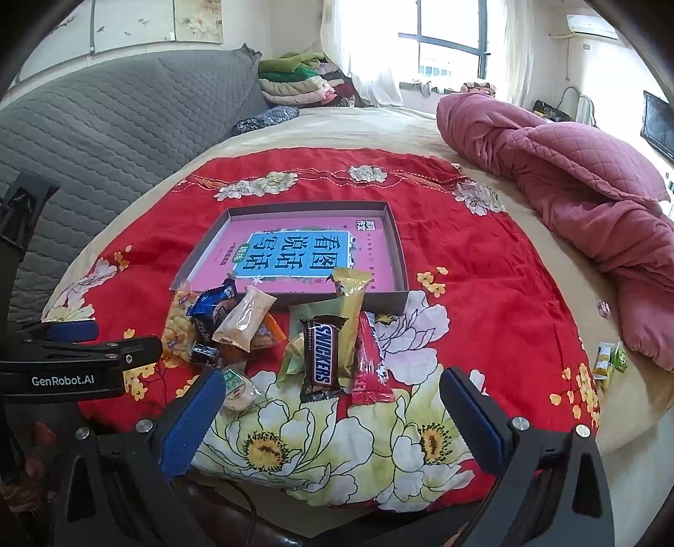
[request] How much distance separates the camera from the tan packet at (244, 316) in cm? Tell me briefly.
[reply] About 23.6 centimetres.
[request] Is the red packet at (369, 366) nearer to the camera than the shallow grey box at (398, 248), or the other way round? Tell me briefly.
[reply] the red packet
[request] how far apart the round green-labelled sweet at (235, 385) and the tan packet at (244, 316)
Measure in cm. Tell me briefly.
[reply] Approximately 6.6 centimetres.
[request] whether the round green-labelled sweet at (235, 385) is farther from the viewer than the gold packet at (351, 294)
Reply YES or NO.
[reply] NO
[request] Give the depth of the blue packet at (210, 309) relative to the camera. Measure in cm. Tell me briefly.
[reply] It's 24.1 centimetres away.
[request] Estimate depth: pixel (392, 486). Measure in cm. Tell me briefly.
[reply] The camera is 17.3 centimetres from pixel (392, 486).
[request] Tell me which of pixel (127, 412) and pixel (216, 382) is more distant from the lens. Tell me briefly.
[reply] Pixel (127, 412).
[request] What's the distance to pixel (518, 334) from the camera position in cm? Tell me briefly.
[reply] Estimated at 26.0 centimetres.
